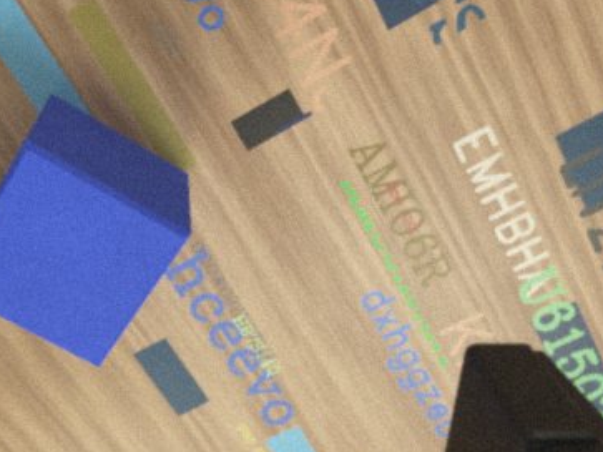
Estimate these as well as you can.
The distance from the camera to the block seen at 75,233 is 157 mm.
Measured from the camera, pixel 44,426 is 221 mm away.
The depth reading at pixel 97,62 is 182 mm.
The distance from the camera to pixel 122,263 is 161 mm.
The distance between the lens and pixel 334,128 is 197 mm.
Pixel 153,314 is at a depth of 211 mm.
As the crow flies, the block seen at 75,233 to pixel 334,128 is 71 mm.
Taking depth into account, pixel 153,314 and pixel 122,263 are 52 mm apart.
